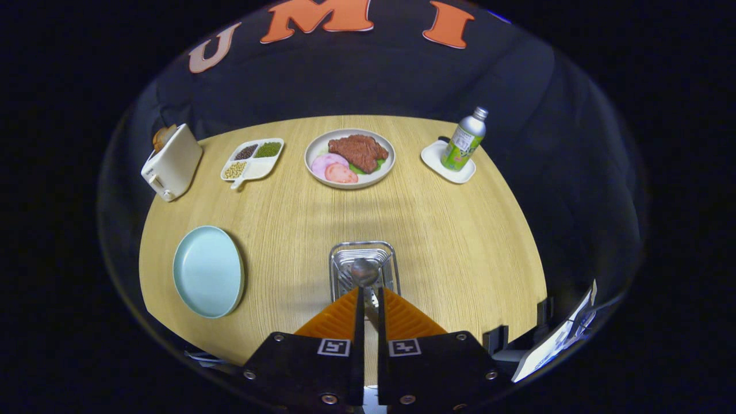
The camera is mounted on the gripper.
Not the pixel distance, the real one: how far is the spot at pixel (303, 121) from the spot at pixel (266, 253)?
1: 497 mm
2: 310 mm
1
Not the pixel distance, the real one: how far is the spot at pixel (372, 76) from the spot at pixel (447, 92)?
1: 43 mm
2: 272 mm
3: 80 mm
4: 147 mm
2
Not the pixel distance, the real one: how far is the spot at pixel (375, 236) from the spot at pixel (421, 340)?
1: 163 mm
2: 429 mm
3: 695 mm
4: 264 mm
4
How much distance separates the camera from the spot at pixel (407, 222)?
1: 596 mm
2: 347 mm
2
